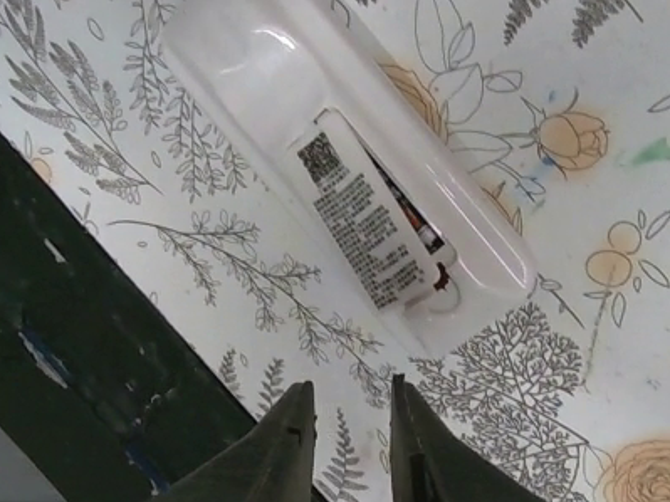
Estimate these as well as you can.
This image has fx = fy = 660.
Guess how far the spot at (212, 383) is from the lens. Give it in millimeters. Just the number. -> 262
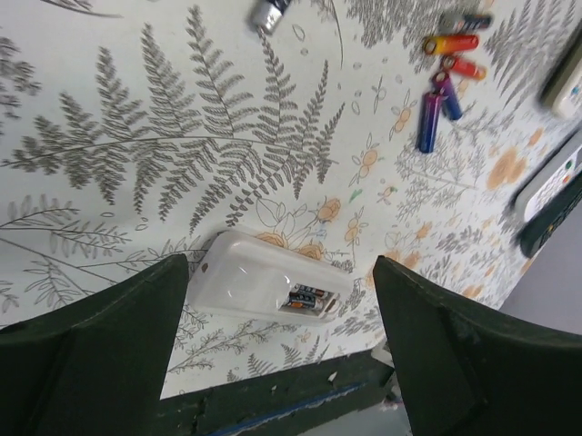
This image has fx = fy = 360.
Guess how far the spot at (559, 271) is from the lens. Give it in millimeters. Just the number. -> 652
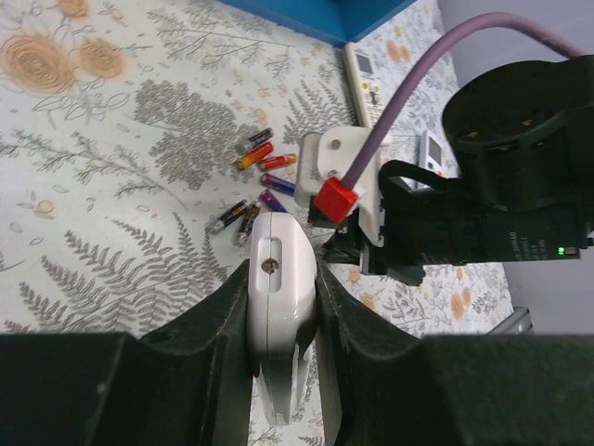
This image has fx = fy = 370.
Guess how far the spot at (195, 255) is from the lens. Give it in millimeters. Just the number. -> 276
